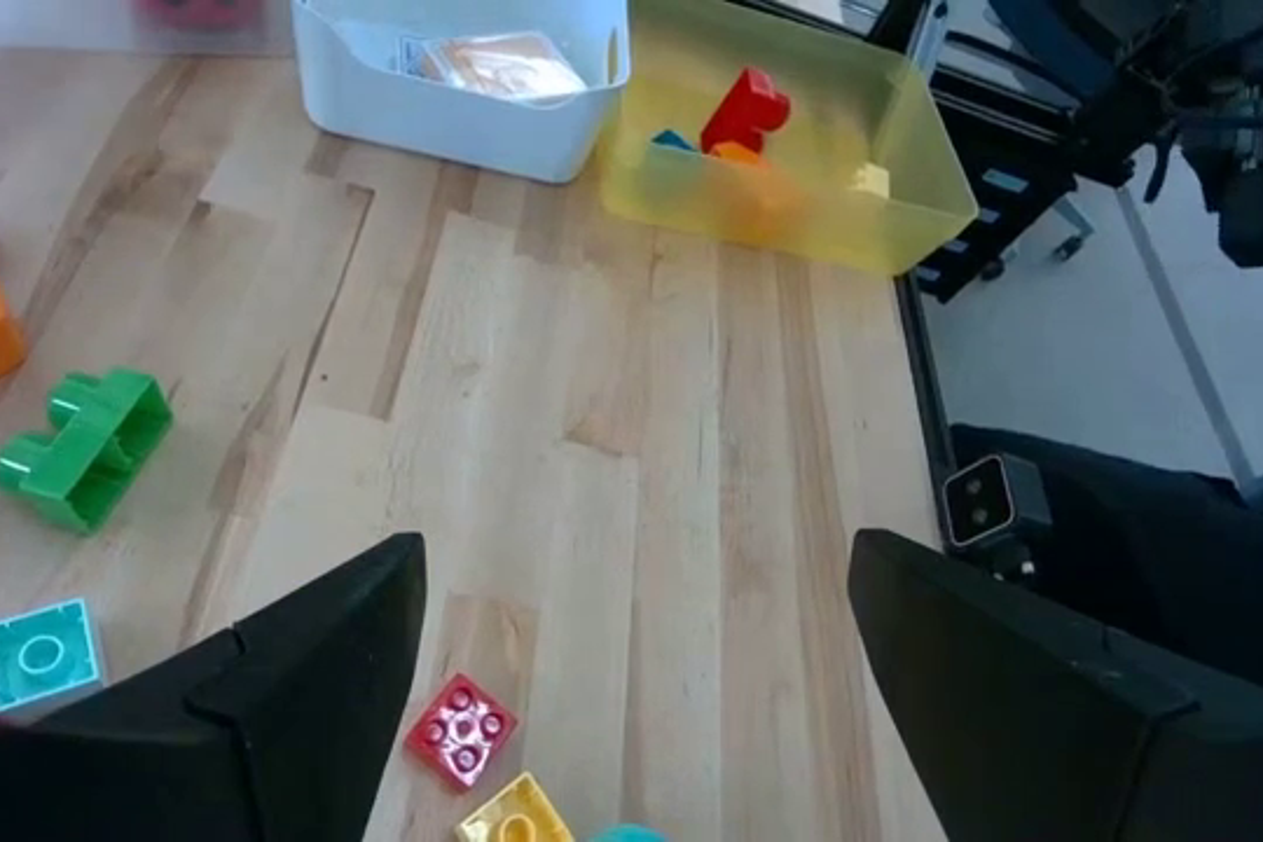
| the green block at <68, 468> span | 0.064 metres. |
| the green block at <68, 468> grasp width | 0.042 metres. |
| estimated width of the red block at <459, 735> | 0.031 metres. |
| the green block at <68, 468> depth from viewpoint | 0.291 metres. |
